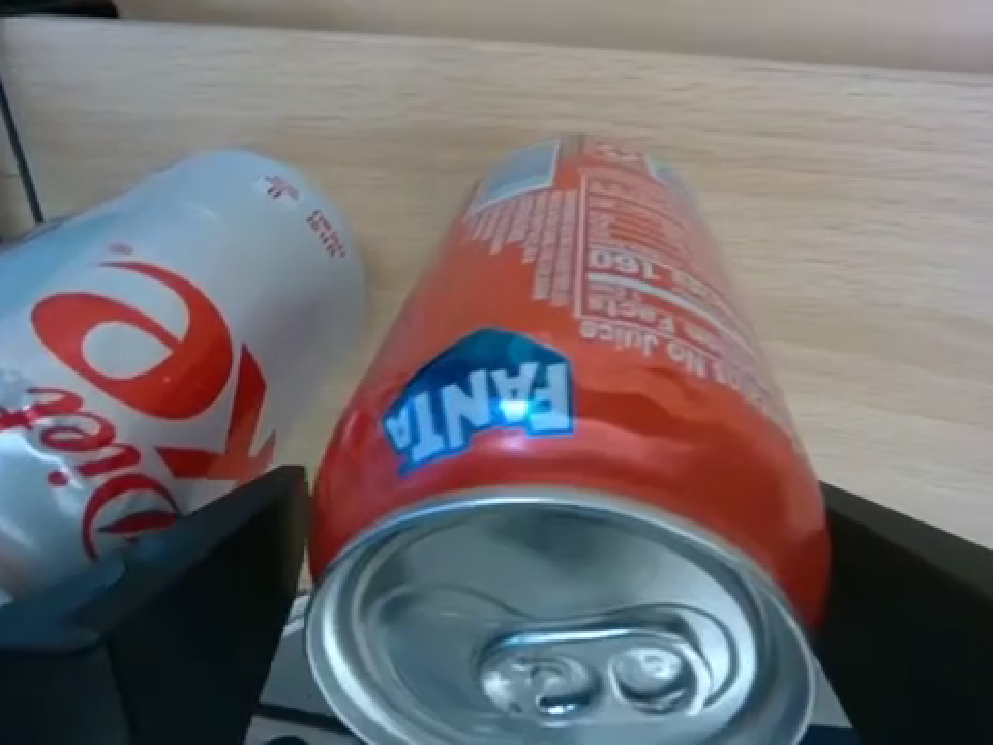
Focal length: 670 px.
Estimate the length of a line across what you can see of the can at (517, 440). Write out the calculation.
Real size ≈ 5.1 cm
Edge pixels: (332, 440), (795, 440)
Size in the image = 795 − 332 = 463 px
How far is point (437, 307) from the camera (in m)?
0.085
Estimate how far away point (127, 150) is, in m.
0.177
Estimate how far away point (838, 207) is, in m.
0.157
